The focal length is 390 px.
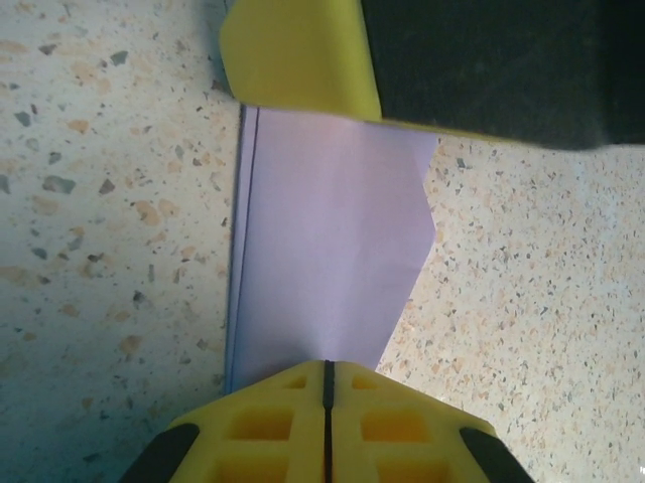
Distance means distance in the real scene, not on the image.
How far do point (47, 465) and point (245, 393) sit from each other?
0.116 ft

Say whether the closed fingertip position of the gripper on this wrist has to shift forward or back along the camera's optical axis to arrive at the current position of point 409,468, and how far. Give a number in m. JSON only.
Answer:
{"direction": "back", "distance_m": 0.036}

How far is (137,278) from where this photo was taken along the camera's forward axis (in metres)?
0.077

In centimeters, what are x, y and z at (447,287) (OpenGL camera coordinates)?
(3.9, -1.5, -12.3)

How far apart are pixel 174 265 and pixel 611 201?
7.92 inches

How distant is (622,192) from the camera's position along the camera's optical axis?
7.61 inches

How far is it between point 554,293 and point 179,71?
0.503 feet

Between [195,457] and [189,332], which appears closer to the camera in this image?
[195,457]

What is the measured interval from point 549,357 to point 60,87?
0.174 meters

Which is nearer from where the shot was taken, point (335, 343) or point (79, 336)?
point (79, 336)

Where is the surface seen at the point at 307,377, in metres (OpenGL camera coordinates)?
(-0.003, -0.028, -0.081)

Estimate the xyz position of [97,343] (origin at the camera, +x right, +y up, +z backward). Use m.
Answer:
(-0.042, -0.019, -0.073)

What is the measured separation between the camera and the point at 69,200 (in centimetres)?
7.2

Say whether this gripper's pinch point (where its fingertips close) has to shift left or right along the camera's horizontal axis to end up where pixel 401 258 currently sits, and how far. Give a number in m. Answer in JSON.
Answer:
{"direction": "right", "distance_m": 0.021}

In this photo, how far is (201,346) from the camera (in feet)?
0.271

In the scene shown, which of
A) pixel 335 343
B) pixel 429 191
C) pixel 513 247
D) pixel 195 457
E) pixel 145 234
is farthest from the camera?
pixel 513 247

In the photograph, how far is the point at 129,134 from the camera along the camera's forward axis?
0.256 feet

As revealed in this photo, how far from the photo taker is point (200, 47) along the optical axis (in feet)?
0.284

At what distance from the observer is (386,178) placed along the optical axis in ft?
0.366

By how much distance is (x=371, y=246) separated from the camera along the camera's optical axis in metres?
0.107

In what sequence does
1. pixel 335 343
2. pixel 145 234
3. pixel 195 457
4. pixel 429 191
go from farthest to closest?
1. pixel 429 191
2. pixel 335 343
3. pixel 145 234
4. pixel 195 457

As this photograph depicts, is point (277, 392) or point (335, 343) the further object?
point (335, 343)

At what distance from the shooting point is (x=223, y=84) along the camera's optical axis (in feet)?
0.292

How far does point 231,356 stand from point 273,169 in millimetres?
44

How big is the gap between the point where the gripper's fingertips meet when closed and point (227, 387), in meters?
0.024

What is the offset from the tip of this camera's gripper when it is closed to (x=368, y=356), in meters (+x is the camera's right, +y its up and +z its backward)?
(0.011, 0.003, -0.011)

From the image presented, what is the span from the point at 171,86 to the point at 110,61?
12 millimetres
